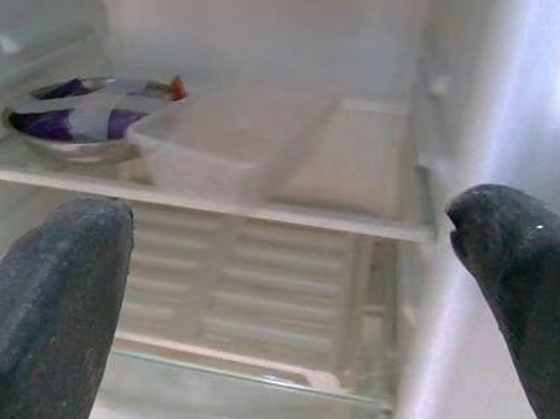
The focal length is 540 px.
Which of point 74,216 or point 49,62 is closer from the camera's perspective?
point 74,216

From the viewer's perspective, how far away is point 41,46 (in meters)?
0.494

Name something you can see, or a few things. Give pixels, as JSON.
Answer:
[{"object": "clear plastic box", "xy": [231, 139]}]

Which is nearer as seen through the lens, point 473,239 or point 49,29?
point 473,239

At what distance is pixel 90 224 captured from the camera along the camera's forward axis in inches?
3.22

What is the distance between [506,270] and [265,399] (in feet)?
1.391

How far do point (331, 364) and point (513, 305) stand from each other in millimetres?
405

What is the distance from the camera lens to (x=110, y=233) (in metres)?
0.087

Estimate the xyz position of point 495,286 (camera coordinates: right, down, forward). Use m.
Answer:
(0.036, 0.013, 0.092)

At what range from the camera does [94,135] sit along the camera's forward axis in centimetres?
43.0

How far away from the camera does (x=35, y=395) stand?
0.063 m

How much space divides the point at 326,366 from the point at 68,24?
41.1 cm

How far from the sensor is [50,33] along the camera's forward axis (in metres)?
0.503

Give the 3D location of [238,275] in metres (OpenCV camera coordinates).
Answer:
(-0.043, 0.067, 0.556)

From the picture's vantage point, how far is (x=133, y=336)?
0.486 meters

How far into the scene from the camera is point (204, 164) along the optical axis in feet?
1.230

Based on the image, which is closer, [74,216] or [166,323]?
[74,216]
